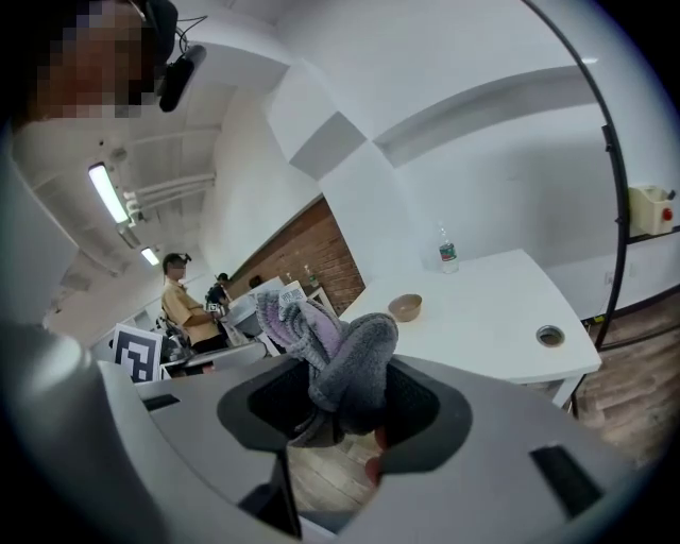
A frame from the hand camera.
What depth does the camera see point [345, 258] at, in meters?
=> It's 1.271 m away.
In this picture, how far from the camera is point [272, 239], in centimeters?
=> Point [272, 239] sits about 168.9 cm away.
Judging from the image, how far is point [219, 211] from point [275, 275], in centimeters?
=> I get 139.8 cm.
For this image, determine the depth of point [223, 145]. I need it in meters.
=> Around 1.349 m.
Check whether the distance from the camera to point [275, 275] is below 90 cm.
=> nope
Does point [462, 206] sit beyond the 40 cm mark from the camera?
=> yep
